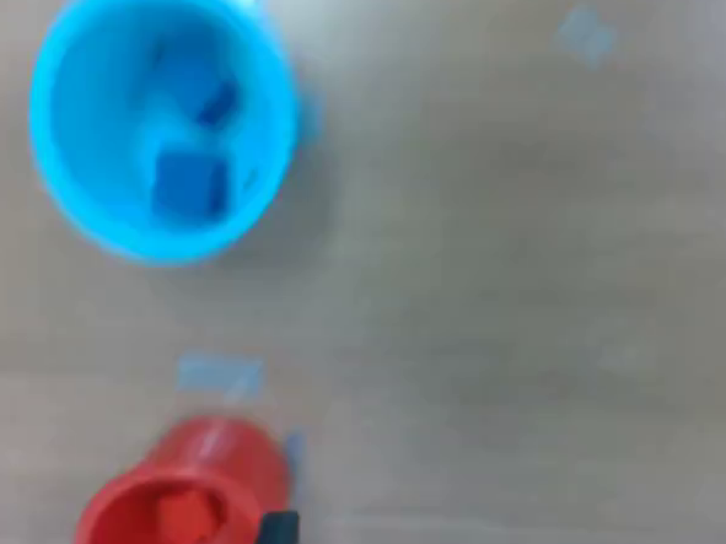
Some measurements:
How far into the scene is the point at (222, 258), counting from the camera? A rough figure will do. Roughly 37 cm.
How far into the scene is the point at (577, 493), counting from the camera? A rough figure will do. Roughly 40 cm.
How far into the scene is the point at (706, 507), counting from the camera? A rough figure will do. Roughly 39 cm.
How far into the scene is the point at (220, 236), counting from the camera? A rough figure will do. Roughly 29 cm.
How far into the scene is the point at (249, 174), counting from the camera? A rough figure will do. Roughly 35 cm.
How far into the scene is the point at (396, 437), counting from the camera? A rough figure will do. Roughly 39 cm.
